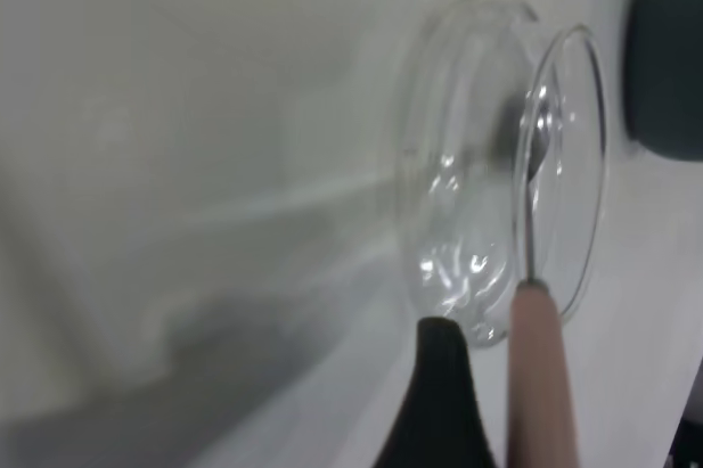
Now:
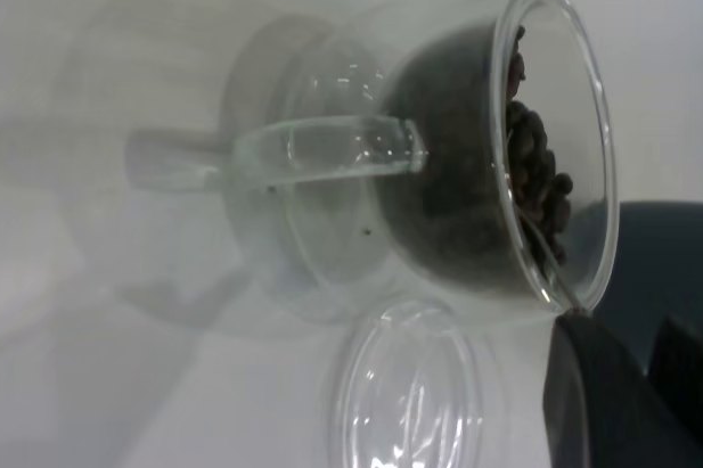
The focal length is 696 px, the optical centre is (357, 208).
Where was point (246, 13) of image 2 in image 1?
out of view
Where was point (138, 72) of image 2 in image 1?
out of view
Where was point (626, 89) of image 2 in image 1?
out of view
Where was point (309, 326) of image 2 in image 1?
out of view
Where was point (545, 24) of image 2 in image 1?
out of view
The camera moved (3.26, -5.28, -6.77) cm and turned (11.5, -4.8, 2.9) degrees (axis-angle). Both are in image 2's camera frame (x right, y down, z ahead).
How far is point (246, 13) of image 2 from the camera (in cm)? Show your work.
In image 1: out of view, so can't triangulate
Estimated depth ≈ 21.0 cm
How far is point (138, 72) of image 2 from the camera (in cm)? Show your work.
In image 1: out of view, so can't triangulate
Estimated depth ≈ 17.8 cm
